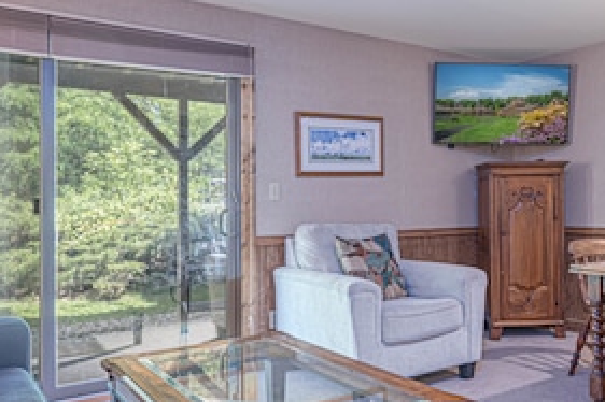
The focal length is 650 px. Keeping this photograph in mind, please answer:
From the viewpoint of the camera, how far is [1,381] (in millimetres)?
2178

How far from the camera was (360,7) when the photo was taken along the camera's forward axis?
4135 millimetres

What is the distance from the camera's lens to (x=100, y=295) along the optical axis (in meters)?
3.81

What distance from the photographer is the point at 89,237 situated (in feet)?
12.4

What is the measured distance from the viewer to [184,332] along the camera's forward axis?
4052 mm

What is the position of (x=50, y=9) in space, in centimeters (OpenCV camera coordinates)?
(-127, -96, 370)

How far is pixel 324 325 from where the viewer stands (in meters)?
3.52

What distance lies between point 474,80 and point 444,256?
140 centimetres

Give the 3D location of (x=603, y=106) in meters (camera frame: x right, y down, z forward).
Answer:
(2.27, -0.71, 4.71)

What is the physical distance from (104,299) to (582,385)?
9.02 feet

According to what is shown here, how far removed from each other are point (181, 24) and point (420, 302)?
213 cm

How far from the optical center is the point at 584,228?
483 cm

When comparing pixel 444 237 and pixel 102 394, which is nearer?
pixel 102 394

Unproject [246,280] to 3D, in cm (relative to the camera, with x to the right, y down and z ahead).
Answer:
(-34, 52, 417)

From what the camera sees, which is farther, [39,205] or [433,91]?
[433,91]

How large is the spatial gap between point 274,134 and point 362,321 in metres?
1.56

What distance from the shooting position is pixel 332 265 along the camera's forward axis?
13.0 feet

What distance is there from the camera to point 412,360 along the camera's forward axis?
341 centimetres

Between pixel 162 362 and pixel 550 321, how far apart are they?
3.32 m

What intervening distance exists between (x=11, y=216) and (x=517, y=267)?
10.9 feet

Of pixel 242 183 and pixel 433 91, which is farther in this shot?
pixel 433 91

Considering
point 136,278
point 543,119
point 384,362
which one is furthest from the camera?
point 543,119

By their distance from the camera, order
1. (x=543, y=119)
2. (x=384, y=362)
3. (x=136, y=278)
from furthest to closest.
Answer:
(x=543, y=119), (x=136, y=278), (x=384, y=362)
